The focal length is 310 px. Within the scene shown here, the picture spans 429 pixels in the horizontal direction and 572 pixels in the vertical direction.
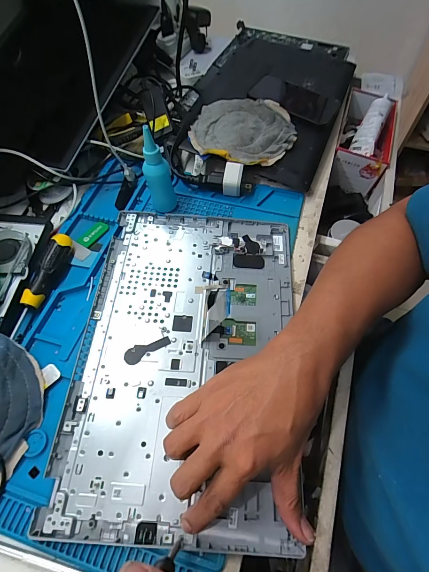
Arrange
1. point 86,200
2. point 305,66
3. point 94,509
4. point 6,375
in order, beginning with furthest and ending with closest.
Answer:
point 305,66
point 86,200
point 6,375
point 94,509

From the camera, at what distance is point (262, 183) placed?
0.483 meters

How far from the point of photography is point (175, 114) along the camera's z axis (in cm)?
55.6

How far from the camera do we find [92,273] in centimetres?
41.7

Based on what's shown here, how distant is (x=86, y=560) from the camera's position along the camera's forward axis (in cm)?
27.5

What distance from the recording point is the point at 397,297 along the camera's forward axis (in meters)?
0.318

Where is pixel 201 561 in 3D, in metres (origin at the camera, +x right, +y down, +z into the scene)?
(-0.011, 0.235, 0.269)

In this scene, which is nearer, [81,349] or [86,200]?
[81,349]

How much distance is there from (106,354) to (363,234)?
0.320 metres

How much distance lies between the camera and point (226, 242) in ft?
1.403

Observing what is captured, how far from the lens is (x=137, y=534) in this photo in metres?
0.276

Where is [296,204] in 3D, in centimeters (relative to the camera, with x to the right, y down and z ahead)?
(12.3, -12.2, 46.2)

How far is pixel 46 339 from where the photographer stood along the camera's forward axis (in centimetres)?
37.5

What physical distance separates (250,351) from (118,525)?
19.9cm

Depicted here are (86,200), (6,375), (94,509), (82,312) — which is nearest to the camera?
(94,509)

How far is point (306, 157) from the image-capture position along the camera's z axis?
18.97 inches

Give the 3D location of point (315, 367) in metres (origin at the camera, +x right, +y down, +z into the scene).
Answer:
(0.086, 0.069, 0.263)

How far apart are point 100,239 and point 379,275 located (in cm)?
36.1

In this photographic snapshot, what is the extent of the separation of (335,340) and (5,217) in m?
0.464

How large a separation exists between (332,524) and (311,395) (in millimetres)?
147

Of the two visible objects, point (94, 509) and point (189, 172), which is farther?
point (189, 172)

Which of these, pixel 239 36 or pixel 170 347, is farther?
pixel 239 36

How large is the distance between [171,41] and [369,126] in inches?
17.65
